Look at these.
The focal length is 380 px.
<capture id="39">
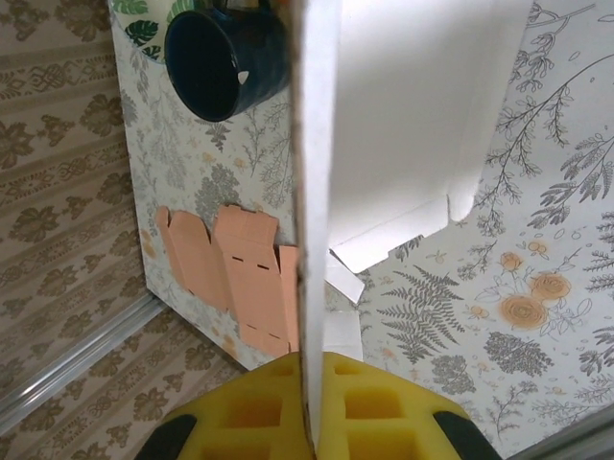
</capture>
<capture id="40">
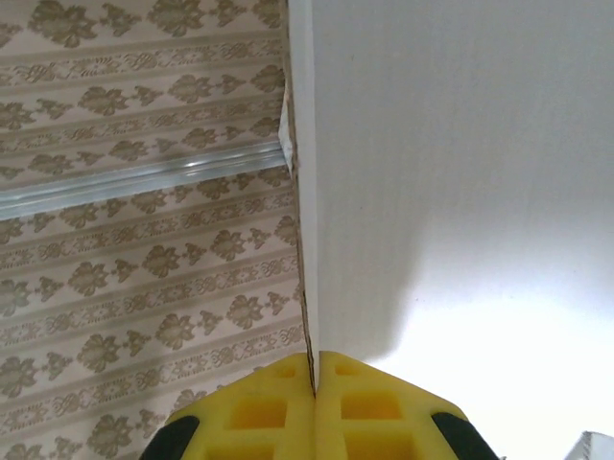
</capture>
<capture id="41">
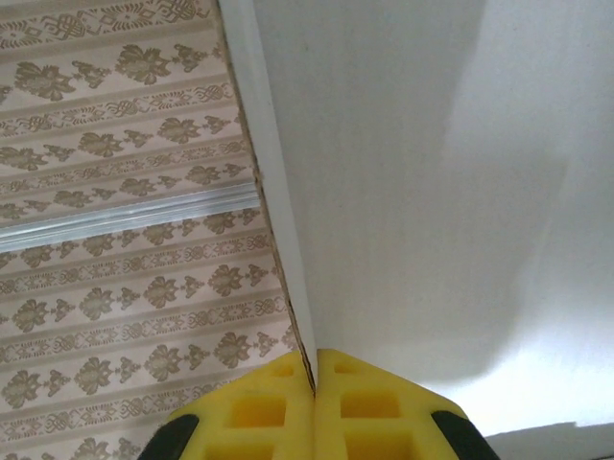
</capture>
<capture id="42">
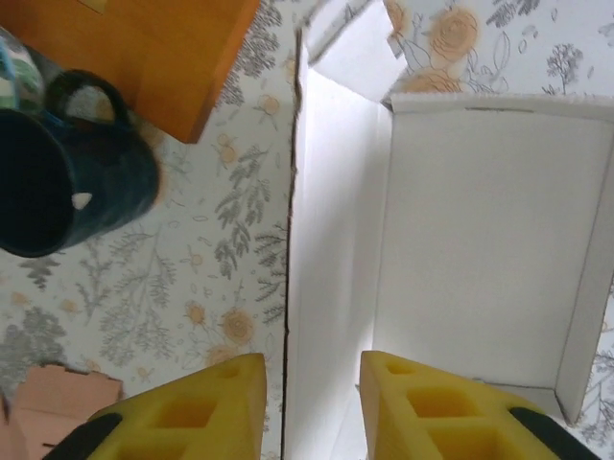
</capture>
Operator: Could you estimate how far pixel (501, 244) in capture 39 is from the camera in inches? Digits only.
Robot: 13.3
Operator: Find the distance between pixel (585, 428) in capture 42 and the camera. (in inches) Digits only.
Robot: 10.3
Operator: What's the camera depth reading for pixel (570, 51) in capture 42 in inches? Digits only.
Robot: 8.4
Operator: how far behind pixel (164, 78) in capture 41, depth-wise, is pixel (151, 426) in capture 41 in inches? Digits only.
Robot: 5.3
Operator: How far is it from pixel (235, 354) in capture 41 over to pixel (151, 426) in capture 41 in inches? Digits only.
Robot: 7.6
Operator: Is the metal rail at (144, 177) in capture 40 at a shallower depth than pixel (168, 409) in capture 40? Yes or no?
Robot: no
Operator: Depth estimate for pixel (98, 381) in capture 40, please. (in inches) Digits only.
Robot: 25.9
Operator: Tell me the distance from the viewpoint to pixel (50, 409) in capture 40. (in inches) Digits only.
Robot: 24.9
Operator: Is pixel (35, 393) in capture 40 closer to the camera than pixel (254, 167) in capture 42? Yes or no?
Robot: no
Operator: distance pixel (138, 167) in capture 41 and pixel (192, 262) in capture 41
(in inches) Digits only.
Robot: 8.7
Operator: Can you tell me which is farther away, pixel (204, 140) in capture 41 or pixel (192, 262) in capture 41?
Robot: pixel (192, 262) in capture 41
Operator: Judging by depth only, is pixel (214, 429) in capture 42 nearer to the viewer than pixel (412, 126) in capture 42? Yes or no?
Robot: yes
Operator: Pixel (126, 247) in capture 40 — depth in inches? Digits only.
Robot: 29.2
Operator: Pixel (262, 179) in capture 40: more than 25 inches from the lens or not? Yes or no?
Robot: yes
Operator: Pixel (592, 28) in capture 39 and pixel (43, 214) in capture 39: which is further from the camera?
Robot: pixel (43, 214) in capture 39
